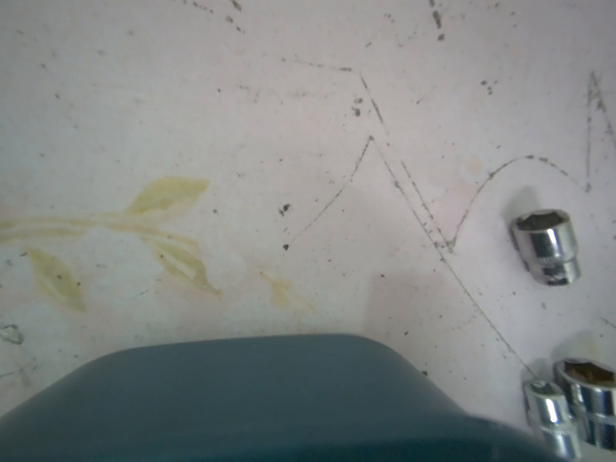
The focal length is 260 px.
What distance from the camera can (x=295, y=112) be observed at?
0.101 meters

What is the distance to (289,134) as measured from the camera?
3.97 inches

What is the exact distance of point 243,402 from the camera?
67 mm

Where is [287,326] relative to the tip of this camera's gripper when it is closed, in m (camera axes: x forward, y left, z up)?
(0.008, 0.008, 0.013)

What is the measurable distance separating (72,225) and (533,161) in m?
0.188

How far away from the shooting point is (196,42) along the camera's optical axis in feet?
0.312

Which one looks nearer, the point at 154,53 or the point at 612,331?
the point at 154,53

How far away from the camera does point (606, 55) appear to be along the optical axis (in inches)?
4.57

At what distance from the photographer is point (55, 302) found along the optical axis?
94mm

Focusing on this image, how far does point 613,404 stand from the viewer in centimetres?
10.5

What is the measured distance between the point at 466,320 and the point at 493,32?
0.383 feet

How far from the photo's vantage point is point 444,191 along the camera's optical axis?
110 millimetres

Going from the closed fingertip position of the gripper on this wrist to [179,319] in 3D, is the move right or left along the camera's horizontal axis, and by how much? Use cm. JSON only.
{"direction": "left", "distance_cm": 4.9}

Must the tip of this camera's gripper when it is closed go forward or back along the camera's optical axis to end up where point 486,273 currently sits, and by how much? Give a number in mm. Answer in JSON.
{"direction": "forward", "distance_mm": 18}

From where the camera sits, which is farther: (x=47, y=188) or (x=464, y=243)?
(x=464, y=243)

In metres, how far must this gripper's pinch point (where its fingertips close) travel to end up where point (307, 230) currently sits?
0.049

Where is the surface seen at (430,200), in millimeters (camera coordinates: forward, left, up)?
(109, -52, 12)

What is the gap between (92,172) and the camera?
9.3 centimetres

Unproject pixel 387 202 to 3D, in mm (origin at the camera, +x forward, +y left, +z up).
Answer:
(107, -33, 11)

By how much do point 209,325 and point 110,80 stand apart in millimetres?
91

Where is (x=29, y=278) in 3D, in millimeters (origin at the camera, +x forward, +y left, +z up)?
(92, 98, -16)

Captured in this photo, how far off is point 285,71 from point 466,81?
0.076 meters

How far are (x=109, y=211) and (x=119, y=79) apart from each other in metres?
0.045

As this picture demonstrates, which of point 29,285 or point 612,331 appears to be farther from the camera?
point 612,331
